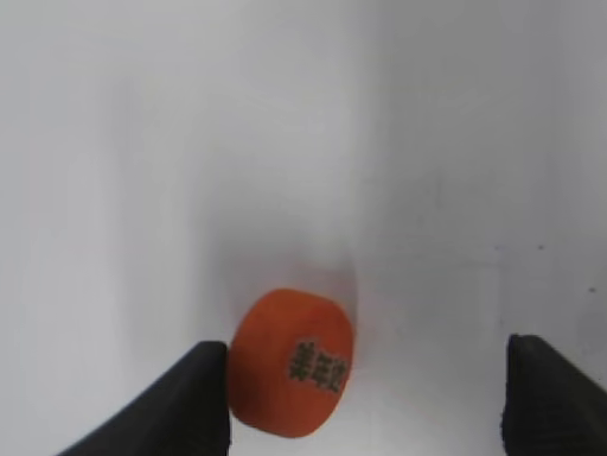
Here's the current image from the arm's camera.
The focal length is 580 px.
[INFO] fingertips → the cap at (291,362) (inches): 0.7
